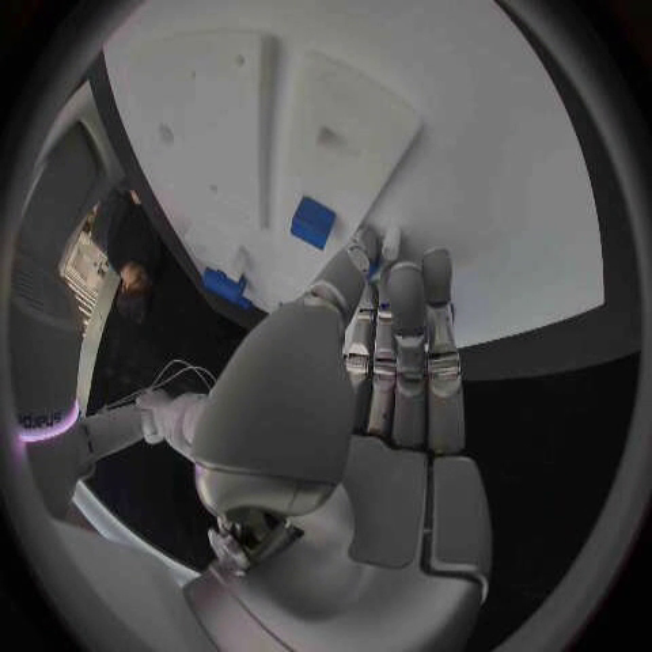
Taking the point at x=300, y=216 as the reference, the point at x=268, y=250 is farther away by 7.6 centimetres.
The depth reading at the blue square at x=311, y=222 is 9.1 centimetres.
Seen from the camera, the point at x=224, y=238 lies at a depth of 16.6 centimetres.
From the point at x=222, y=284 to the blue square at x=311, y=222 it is 19.9 centimetres.
